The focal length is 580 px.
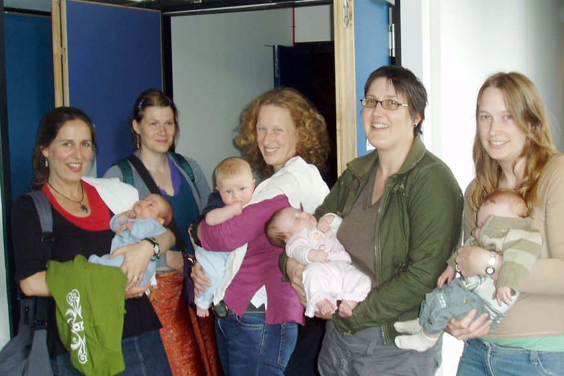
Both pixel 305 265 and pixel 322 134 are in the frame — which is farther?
pixel 322 134

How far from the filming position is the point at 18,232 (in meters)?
2.25

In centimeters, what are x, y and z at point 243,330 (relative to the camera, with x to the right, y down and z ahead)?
(-15, 54, 218)

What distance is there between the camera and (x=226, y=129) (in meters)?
5.55

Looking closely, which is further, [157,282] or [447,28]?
[447,28]

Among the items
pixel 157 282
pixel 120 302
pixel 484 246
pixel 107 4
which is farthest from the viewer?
pixel 107 4

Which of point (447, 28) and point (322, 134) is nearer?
point (322, 134)

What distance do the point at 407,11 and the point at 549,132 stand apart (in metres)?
1.81

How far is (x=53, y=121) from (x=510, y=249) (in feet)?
6.22

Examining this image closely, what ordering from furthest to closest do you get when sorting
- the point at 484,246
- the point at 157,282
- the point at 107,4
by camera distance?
the point at 107,4 → the point at 157,282 → the point at 484,246

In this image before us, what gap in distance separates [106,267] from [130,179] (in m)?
0.71

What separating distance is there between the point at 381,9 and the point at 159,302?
6.51ft

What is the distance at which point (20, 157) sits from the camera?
339 centimetres

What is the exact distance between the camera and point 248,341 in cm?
218

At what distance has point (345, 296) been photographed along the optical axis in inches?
74.1

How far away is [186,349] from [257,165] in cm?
105

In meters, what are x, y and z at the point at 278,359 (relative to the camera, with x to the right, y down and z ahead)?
(-0.01, 0.64, 2.17)

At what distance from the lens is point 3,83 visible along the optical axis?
9.31 ft

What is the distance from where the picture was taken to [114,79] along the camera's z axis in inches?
135

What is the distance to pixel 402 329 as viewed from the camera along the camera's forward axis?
5.96ft

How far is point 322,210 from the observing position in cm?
222

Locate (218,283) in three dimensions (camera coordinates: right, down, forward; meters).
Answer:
(-0.25, 0.38, 2.30)

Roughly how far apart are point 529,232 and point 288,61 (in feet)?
17.0
